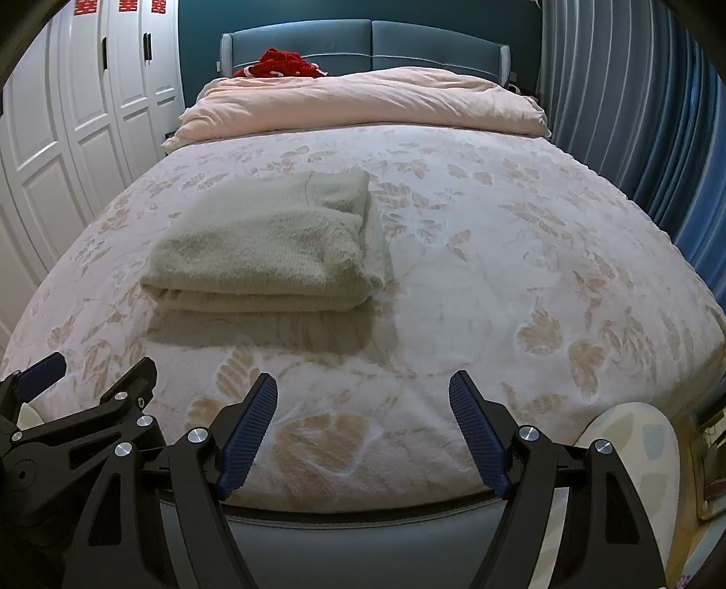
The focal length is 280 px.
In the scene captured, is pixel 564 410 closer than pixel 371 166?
Yes

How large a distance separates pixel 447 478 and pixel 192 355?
0.772 ft

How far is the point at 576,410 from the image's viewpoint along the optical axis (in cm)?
19.1

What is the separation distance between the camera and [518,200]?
1.607 feet

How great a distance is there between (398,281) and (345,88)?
3.086ft

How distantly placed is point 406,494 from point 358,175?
1.150 ft

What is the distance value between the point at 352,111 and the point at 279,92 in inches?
11.19

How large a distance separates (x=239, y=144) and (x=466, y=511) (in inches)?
38.45

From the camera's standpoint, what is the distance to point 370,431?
18.8cm

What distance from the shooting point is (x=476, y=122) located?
102.4 cm

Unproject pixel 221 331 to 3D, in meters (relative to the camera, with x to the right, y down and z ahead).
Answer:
(-0.132, 0.034, 0.242)

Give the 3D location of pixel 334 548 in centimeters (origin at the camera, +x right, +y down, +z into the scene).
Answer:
(-2.0, 17.6, 13.8)

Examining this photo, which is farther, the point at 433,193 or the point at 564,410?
the point at 433,193

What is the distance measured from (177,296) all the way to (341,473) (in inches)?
8.84

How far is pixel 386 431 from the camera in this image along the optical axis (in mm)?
188

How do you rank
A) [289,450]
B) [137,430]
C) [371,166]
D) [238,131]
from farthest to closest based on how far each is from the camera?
[238,131]
[371,166]
[289,450]
[137,430]

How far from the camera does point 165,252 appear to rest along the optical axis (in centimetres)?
23.1

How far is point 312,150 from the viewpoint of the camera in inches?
25.31

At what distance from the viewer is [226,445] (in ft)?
0.228

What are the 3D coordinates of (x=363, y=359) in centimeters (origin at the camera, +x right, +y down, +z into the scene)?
(0.1, 5.3, 22.7)

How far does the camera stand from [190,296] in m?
0.242

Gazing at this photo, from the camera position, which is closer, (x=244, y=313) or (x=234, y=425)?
(x=234, y=425)

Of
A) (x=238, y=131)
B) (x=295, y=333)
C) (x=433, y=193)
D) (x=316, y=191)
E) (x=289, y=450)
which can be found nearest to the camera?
(x=289, y=450)
